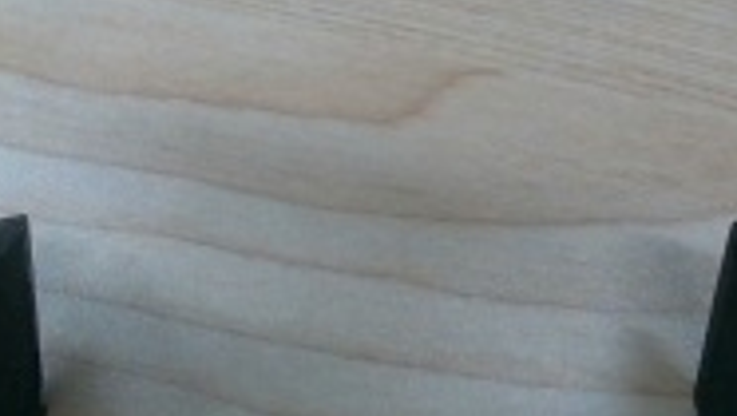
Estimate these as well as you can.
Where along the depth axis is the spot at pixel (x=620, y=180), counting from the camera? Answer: approximately 11.9 cm
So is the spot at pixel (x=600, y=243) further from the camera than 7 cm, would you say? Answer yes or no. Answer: yes
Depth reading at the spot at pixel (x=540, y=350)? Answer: approximately 10.6 cm
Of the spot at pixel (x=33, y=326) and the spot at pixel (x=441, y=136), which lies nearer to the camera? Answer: the spot at pixel (x=33, y=326)
